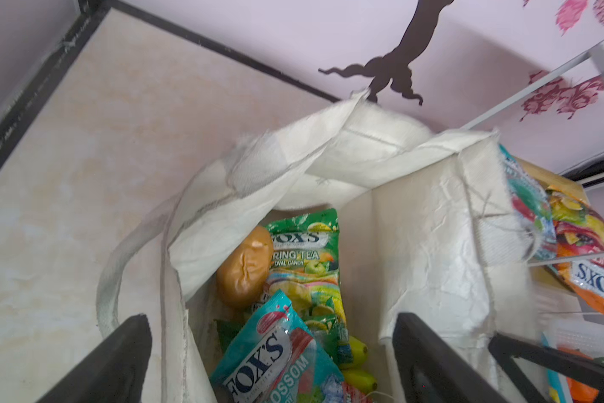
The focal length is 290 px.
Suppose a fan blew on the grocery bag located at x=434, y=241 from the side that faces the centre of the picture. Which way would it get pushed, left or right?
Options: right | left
right

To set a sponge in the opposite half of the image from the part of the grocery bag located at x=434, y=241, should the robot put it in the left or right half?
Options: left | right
left

